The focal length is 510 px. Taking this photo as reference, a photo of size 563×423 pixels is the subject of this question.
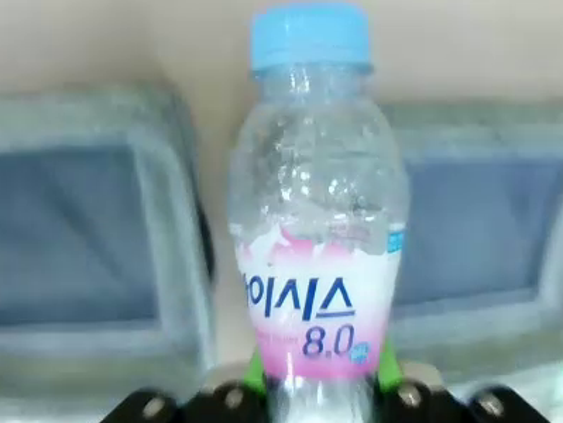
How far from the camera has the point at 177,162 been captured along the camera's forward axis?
25.3cm

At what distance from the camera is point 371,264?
4.46 inches

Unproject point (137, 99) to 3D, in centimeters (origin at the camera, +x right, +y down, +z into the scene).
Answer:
(-8.6, -6.6, 29.2)

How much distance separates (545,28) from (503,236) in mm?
170

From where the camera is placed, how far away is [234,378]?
0.121 m

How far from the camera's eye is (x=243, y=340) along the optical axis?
41.6 centimetres

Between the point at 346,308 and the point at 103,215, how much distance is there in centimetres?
27.4

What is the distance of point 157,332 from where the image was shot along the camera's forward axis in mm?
395

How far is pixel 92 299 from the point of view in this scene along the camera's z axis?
0.381 metres

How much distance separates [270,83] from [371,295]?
0.181ft

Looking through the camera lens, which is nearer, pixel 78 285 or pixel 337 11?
pixel 337 11

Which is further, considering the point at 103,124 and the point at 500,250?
the point at 500,250

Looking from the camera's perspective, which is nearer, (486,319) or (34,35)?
(34,35)

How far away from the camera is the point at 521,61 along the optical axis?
33.4 cm

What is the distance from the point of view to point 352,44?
11.6 centimetres

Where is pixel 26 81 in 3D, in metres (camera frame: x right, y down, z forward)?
(-0.171, -0.086, 0.305)

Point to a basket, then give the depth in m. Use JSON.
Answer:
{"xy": [23, 119], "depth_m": 0.268}

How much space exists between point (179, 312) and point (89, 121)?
0.595 feet
